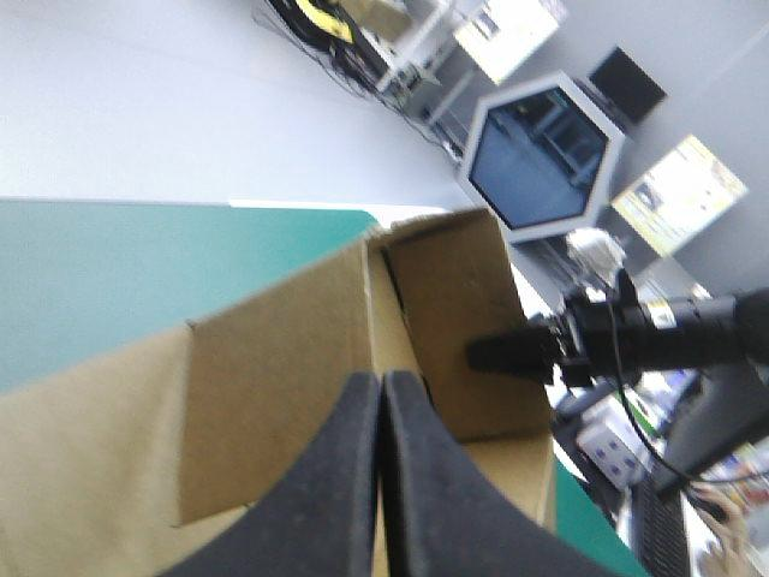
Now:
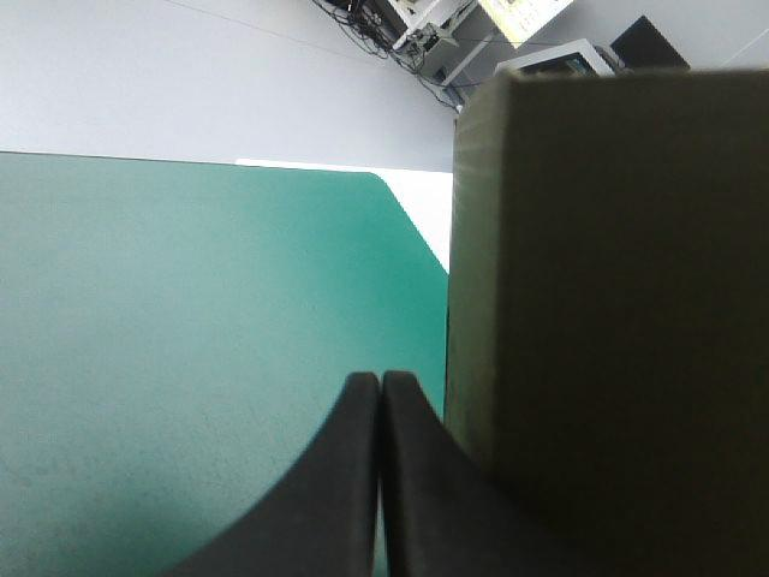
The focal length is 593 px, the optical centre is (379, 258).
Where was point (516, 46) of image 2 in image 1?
[496, 82]
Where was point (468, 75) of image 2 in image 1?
[452, 113]
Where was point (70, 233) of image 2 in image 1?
[67, 274]
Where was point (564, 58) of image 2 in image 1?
[544, 92]
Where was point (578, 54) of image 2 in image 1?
[558, 88]
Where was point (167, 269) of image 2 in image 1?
[162, 305]
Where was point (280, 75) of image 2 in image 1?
[268, 119]
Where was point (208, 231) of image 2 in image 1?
[201, 267]
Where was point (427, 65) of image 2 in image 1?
[412, 105]
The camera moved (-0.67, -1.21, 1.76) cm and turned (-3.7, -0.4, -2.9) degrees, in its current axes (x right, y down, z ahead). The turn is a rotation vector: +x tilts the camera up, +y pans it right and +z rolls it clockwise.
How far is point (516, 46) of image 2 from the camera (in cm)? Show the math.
Same point in image 1: (496, 82)
Lens distortion: small
Corrected for the turn = (496, 82) rotated by (3.7, 0.4, 2.9) degrees = (513, 46)
Parallax in x = 513 - 516 = -3 px, too small to triangulate
Estimated depth ≈ 333.4 cm
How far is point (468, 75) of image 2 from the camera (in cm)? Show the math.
Same point in image 1: (452, 113)
Lens distortion: small
Corrected for the turn = (452, 113) rotated by (3.7, 0.4, 2.9) degrees = (466, 76)
Parallax in x = 466 - 468 = -2 px, too small to triangulate
Estimated depth ≈ 359.9 cm
